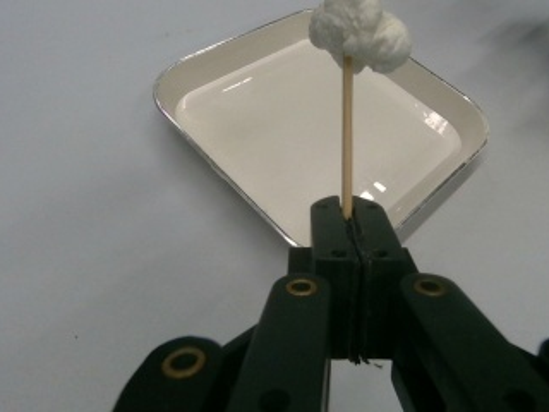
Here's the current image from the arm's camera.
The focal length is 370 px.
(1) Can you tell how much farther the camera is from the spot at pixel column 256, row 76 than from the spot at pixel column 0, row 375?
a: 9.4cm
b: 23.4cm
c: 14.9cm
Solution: a
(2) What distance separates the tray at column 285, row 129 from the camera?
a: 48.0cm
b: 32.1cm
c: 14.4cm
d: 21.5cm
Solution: d
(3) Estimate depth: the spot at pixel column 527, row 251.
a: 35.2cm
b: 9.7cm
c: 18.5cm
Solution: c
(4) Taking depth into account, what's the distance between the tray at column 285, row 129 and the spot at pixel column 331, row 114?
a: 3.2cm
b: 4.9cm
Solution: a
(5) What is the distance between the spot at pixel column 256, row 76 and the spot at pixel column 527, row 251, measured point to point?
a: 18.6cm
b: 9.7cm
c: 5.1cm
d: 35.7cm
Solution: a
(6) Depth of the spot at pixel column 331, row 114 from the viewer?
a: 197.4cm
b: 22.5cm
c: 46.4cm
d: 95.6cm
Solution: b
